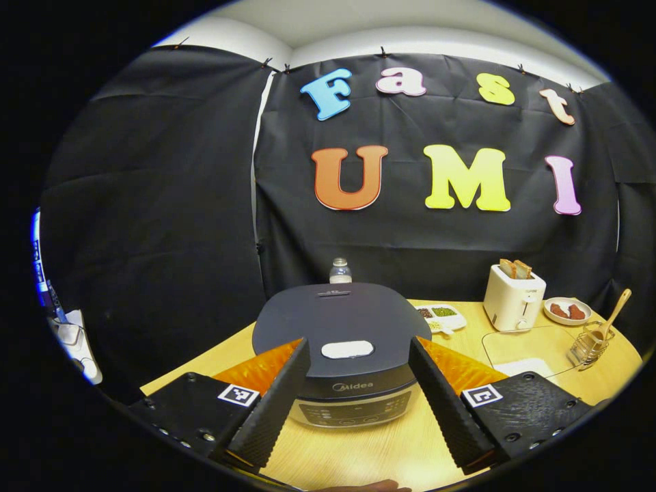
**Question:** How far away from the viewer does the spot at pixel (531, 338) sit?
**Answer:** I'd say 304mm.

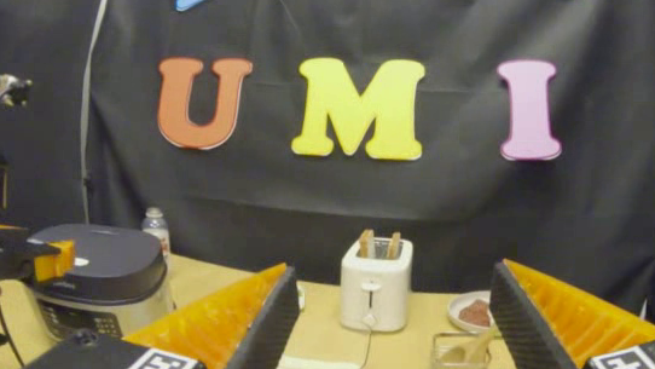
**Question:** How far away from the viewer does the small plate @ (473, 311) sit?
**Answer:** I'd say 720mm.

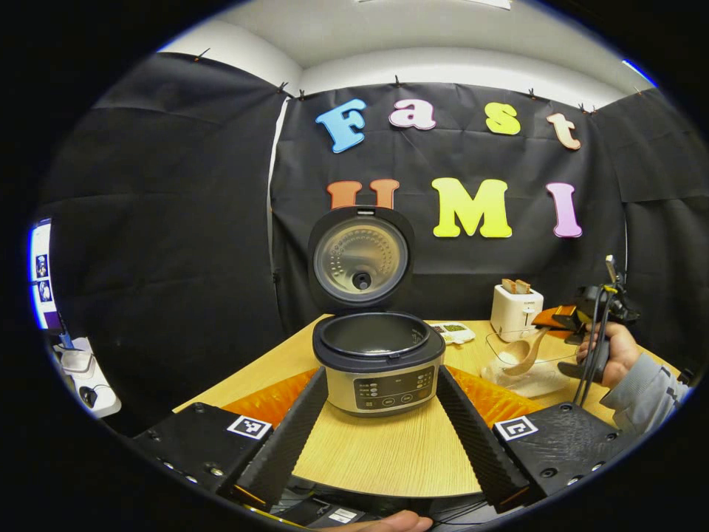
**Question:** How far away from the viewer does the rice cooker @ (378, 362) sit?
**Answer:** I'd say 314mm.

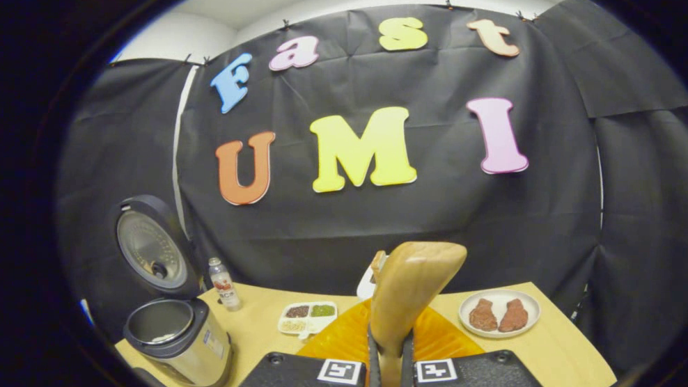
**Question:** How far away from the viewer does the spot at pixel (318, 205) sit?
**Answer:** I'd say 776mm.

